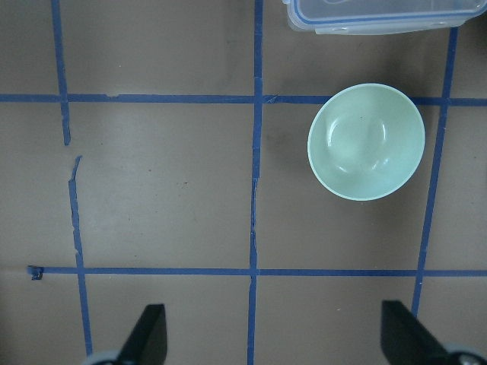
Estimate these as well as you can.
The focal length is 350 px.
Would moving the gripper 10 cm in its pointing direction leave it still before the green bowl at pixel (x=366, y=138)?
=> yes
am i left of the green bowl
=> yes
Which direction along the image's vertical axis must the gripper shift to point at the green bowl?
=> In image space, the end effector points at the green bowl after moving up.
